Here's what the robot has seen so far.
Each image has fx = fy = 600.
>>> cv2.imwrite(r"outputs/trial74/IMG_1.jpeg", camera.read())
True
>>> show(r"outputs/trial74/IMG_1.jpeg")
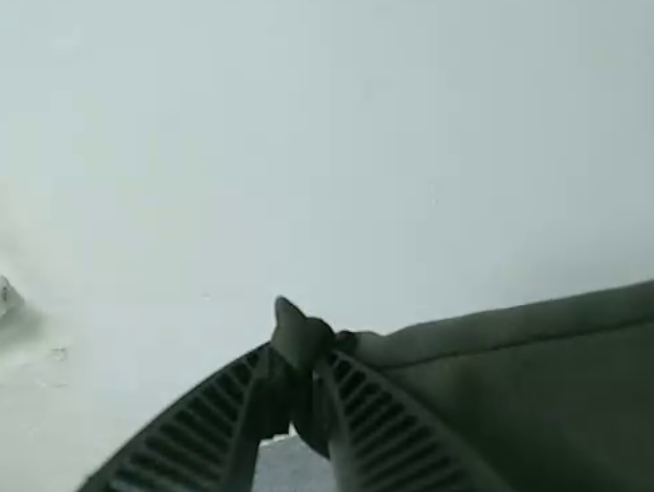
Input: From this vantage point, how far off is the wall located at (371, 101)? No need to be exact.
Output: 0.49 meters.
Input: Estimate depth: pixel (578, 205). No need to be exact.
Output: 0.53 meters.
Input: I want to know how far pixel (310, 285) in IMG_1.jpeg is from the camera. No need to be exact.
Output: 0.56 meters.
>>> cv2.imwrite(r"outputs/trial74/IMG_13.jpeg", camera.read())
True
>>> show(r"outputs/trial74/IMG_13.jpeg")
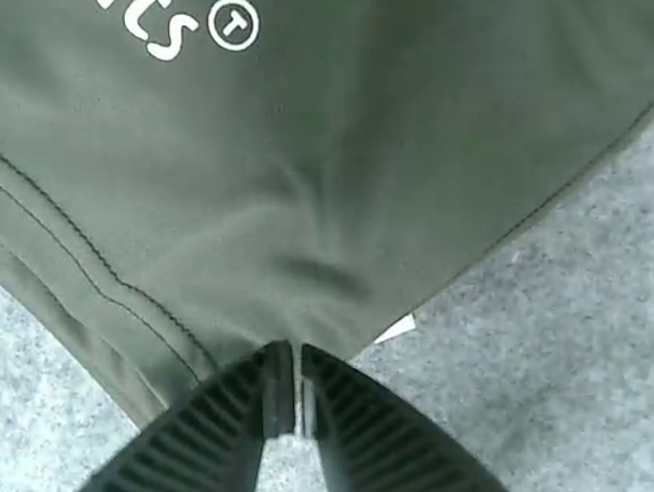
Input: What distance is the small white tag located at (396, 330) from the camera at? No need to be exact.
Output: 0.18 meters.
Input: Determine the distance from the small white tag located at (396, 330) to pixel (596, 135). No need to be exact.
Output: 0.08 meters.
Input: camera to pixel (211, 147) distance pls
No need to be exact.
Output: 0.16 meters.
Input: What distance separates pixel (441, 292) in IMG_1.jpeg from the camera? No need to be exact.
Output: 0.56 meters.
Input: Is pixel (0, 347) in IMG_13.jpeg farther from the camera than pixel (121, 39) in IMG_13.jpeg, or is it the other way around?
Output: Pixel (0, 347) in IMG_13.jpeg.
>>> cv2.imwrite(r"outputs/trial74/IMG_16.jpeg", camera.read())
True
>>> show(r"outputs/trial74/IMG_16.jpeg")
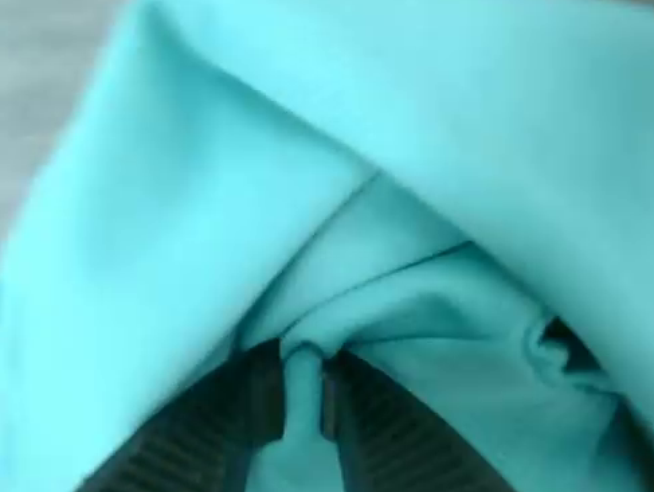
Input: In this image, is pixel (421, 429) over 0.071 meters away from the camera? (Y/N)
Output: Y.
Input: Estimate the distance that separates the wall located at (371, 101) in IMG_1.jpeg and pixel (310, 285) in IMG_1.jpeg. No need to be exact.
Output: 0.17 meters.
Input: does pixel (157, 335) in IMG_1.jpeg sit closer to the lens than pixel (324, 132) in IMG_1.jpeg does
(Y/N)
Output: N.
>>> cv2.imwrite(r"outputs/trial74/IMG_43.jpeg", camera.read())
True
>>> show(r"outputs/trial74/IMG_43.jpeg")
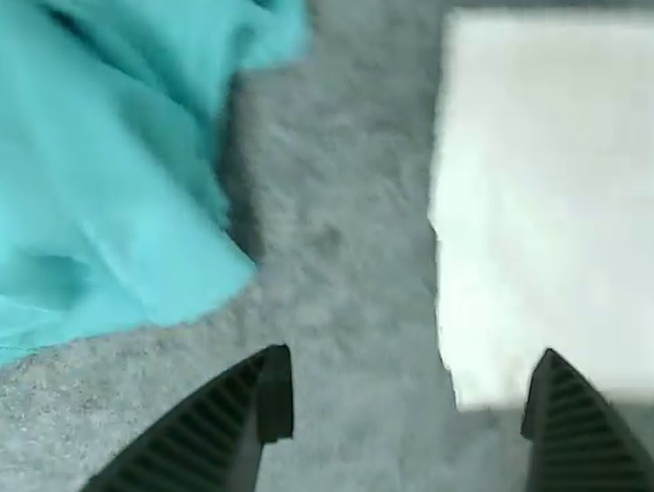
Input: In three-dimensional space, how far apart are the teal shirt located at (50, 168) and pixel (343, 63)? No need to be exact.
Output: 0.10 meters.
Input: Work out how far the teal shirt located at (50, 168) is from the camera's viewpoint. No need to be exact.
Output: 0.19 meters.
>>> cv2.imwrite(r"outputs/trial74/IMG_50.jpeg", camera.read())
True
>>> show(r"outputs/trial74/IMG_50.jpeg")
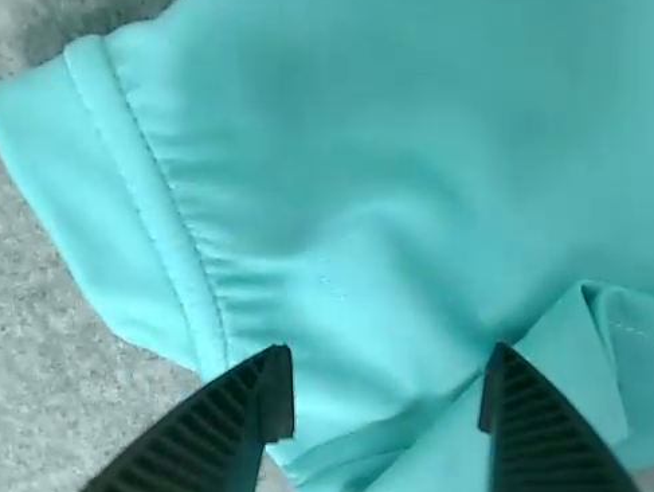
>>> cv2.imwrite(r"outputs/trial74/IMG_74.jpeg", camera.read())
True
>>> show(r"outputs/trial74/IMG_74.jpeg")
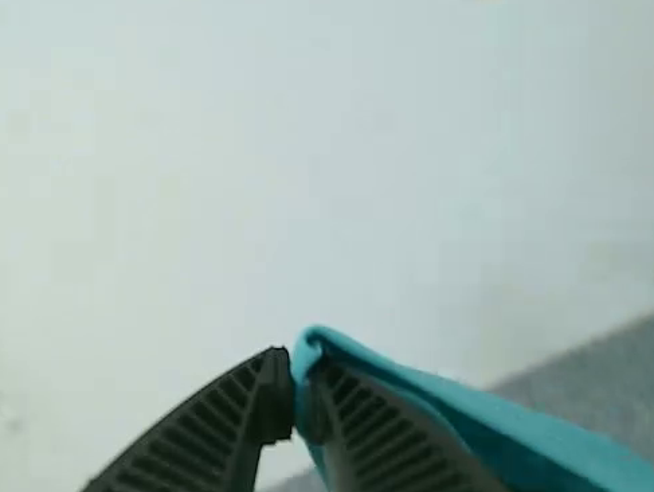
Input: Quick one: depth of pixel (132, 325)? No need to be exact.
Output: 0.55 meters.
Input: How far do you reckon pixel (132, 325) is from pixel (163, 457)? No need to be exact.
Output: 0.49 meters.
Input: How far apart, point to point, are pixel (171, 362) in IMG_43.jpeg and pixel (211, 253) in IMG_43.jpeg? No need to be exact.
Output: 0.06 meters.
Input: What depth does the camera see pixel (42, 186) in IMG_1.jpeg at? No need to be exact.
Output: 0.51 meters.
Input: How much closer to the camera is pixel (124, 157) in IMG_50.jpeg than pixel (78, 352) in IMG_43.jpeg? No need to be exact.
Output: 0.09 meters.
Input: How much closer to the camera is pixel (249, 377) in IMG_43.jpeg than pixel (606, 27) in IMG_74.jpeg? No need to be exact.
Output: 0.38 meters.
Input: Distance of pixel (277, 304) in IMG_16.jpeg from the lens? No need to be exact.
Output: 0.13 meters.
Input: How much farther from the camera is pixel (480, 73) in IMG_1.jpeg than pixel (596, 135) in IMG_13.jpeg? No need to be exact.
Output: 0.32 meters.
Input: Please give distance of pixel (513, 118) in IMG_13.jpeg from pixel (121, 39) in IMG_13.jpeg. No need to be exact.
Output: 0.10 meters.
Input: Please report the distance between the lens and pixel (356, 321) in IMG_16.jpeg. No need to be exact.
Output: 0.13 meters.
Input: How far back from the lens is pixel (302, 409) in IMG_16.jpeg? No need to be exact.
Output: 0.13 meters.
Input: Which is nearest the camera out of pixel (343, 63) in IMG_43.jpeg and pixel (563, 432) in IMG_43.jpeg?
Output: Pixel (563, 432) in IMG_43.jpeg.
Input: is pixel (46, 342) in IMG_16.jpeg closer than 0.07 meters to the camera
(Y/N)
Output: N.
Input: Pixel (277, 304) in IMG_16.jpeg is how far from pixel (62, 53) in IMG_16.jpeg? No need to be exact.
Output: 0.08 meters.
